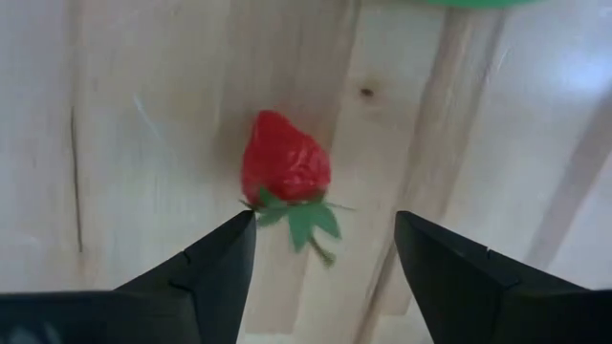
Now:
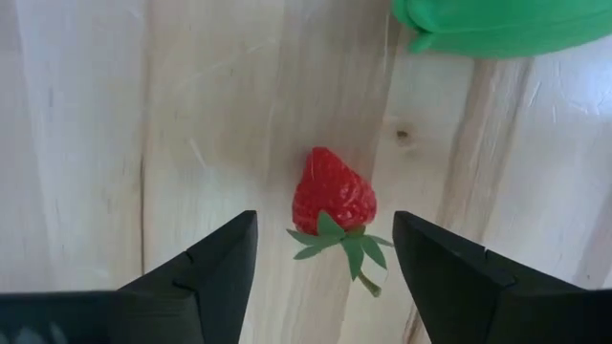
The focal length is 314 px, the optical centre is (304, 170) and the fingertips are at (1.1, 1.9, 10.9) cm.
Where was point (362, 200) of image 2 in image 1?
[311, 163]
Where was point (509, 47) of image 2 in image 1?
out of view
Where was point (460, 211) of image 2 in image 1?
[425, 176]
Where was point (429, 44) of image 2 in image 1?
out of view
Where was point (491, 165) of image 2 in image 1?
[458, 129]
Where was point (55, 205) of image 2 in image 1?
out of view
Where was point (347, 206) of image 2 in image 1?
[294, 170]
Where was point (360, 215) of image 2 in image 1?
[309, 179]
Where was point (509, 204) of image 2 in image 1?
[474, 170]
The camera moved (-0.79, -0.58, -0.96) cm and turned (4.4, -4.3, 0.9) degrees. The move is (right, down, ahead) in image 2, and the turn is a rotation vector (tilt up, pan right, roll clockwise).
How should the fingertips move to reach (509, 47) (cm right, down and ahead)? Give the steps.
Same point in image 1: out of view, so can't triangulate
Depth by eye: about 8.9 cm
Right of the camera = (x - centre x) * depth / focal length = (509 - 304) * 8.9 / 314 = 5.8 cm
Down from the camera = (y - centre y) * depth / focal length = (47 - 170) * 8.9 / 314 = -3.5 cm
From the fingertips = (right, down, depth) - fingertips = (5.8, -3.5, 8.9) - (1.1, 1.9, 10.9) = (4.7, -5.4, -2.0) cm
Would the fingertips close on that exact spot? no
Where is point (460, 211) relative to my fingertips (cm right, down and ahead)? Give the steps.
Same point in image 1: (425, 176)
Lens distortion: small, but the point shifts too little to triangulate reliably
Depth by eye: about 13.9 cm
Right of the camera = (x - centre x) * depth / focal length = (460 - 304) * 13.9 / 314 = 6.9 cm
Down from the camera = (y - centre y) * depth / focal length = (211 - 170) * 13.9 / 314 = 1.8 cm
From the fingertips = (right, down, depth) - fingertips = (6.9, 1.8, 13.9) - (1.1, 1.9, 10.9) = (5.8, -0.1, 3.0) cm
Would the fingertips close on that exact spot? no
